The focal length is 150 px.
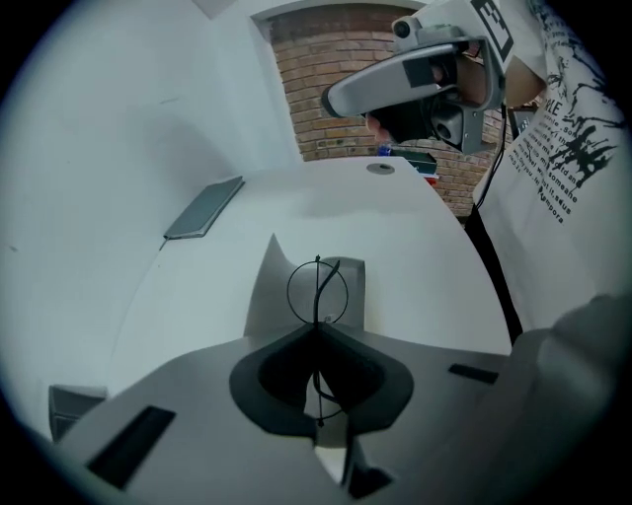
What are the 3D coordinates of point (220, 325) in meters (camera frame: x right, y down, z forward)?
(-0.117, 0.094, 0.152)

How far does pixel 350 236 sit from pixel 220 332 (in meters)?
0.214

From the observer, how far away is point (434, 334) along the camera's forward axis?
0.114 metres

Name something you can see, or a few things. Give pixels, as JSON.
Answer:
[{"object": "wire glasses", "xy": [317, 290]}, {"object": "open glasses case", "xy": [259, 301]}]

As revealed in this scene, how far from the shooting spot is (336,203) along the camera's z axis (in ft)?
0.884

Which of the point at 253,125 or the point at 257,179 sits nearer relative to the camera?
the point at 257,179

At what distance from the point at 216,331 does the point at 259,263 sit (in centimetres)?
10.6

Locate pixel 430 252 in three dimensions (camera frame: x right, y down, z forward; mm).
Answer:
(155, 5, 174)

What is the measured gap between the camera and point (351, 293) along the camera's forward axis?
16.2 centimetres

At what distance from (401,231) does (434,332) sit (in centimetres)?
14.4

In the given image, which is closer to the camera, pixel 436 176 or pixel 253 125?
pixel 253 125

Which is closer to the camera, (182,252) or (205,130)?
(182,252)

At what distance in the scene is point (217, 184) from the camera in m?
0.405

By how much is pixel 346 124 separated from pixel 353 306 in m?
1.031

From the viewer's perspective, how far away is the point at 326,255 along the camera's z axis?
0.198m

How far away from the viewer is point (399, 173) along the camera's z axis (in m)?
0.324

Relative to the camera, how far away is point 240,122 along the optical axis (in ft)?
1.782

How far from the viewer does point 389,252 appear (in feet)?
0.608
